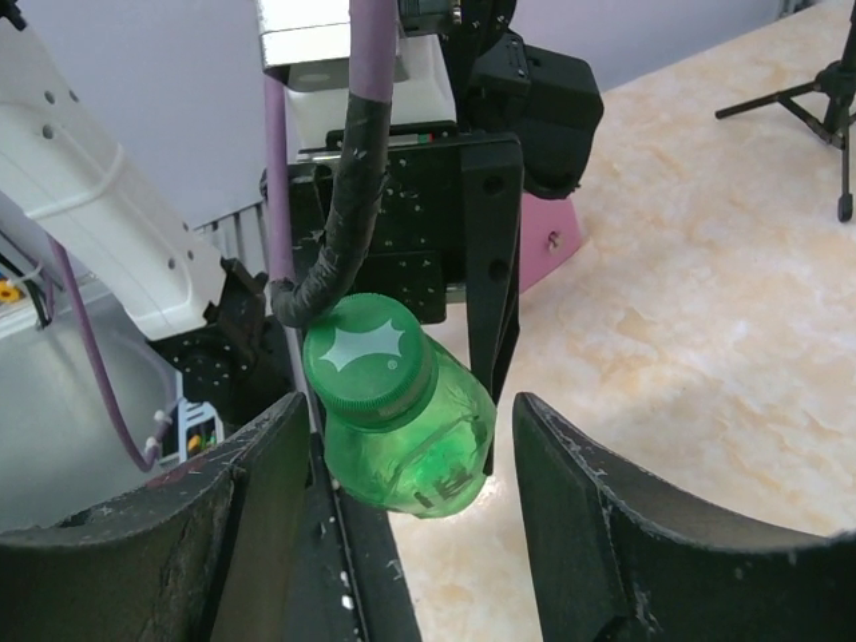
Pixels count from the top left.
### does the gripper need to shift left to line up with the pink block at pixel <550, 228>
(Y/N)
N

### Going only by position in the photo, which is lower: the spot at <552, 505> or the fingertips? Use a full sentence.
In the photo, the spot at <552, 505> appears lower than the fingertips.

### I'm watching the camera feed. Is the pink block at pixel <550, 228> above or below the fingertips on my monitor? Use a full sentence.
The pink block at pixel <550, 228> appears above the fingertips in the camera image.

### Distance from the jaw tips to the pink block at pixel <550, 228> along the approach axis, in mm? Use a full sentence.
Counting only the direction the gripper points, the pink block at pixel <550, 228> is ahead of the jaw tips by 317 mm.

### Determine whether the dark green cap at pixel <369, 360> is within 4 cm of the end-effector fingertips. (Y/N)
Y

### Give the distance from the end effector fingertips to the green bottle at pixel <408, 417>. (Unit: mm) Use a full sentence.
The separation between the fingertips and the green bottle at pixel <408, 417> measures 4 mm.

